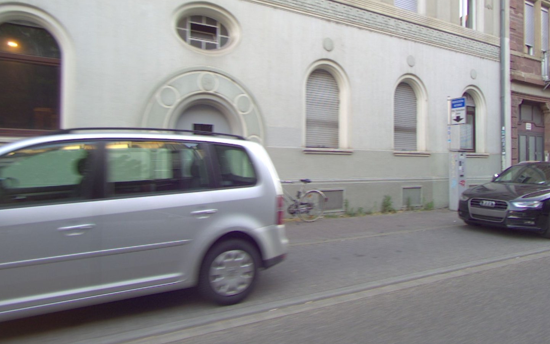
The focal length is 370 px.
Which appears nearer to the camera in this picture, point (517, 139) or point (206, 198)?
point (206, 198)

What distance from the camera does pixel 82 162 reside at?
3.23 meters

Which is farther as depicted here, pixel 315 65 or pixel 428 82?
pixel 428 82

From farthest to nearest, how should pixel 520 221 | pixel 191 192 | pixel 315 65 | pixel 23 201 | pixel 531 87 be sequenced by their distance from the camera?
pixel 531 87 → pixel 315 65 → pixel 520 221 → pixel 191 192 → pixel 23 201

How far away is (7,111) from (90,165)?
8.82 metres

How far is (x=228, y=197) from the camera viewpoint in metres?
3.72

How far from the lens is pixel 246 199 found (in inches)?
149

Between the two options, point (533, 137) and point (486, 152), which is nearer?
point (486, 152)

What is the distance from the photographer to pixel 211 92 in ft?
25.5

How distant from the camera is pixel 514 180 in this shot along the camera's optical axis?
781cm

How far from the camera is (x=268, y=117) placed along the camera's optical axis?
8.34 meters

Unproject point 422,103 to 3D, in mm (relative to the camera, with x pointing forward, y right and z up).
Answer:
(10930, 4362, 1948)

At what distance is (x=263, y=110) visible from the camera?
8.29 m

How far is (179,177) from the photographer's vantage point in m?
3.47

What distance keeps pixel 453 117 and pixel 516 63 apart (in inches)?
186

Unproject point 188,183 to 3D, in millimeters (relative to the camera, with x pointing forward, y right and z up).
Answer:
(3608, -820, -107)

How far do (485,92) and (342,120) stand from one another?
20.3 feet

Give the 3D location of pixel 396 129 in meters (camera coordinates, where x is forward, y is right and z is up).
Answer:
(10.70, 3.49, 1.18)

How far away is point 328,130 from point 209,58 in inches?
139

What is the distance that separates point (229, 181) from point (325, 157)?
558 centimetres

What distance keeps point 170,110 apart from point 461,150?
8.17 metres

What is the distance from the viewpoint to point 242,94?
8.03 meters

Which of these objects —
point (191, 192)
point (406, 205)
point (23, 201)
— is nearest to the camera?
point (23, 201)
